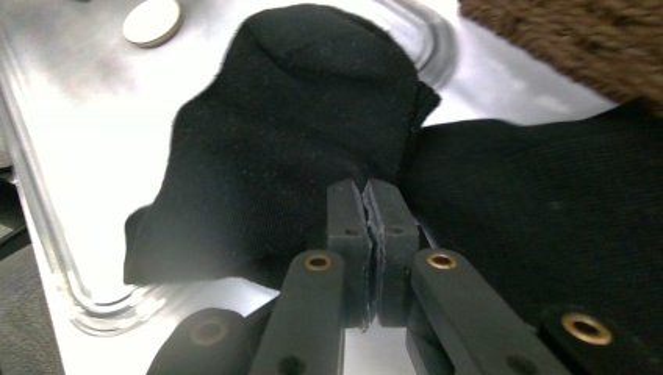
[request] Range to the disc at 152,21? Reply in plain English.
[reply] The camera is separated from the disc at 152,21 by 7.7 inches.
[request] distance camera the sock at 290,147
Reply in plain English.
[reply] The camera sees the sock at 290,147 at a depth of 4.1 inches.
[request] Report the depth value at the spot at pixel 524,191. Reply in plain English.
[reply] Along the camera's viewing axis, the spot at pixel 524,191 is 4.1 inches out.
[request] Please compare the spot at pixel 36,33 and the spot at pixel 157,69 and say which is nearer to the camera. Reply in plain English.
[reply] Of the spot at pixel 36,33 and the spot at pixel 157,69, nearest the camera position is the spot at pixel 157,69.
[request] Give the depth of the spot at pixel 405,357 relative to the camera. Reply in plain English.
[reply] The spot at pixel 405,357 appears at a camera distance of 4.2 inches.
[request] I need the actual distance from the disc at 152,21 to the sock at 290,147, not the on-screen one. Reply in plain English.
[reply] The direct distance between the disc at 152,21 and the sock at 290,147 works out to 6.2 inches.
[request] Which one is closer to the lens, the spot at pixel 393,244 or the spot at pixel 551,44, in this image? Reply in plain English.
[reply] Of the two, the spot at pixel 393,244 and the spot at pixel 551,44, the one nearest the camera is the spot at pixel 393,244.
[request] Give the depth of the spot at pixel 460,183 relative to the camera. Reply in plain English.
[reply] The spot at pixel 460,183 lies at roughly 4.4 inches from the camera.
